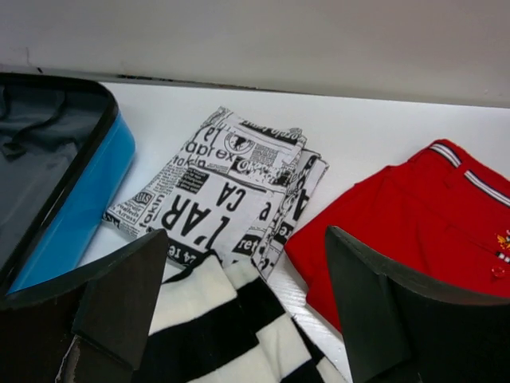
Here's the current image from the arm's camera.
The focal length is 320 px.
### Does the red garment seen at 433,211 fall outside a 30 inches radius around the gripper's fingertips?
No.

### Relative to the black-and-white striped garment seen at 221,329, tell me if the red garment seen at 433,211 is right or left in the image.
Right.

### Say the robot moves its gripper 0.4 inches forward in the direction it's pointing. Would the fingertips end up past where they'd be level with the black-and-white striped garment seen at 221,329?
No.

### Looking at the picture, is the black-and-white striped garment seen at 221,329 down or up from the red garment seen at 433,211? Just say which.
Down.

